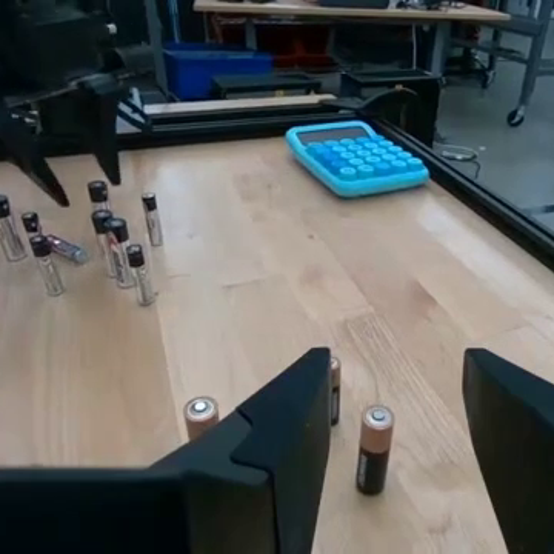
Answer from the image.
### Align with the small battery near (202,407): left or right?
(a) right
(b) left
(b)

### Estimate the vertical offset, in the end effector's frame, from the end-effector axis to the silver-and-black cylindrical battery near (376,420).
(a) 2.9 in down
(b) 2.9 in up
(a)

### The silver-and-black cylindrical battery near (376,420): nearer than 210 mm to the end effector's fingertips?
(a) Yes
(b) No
(a)

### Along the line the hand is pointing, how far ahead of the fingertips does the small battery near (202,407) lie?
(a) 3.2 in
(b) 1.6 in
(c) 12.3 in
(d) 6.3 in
(a)

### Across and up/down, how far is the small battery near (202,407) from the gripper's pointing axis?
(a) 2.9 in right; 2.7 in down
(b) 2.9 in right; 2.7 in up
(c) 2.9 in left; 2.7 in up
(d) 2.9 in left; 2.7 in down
(d)

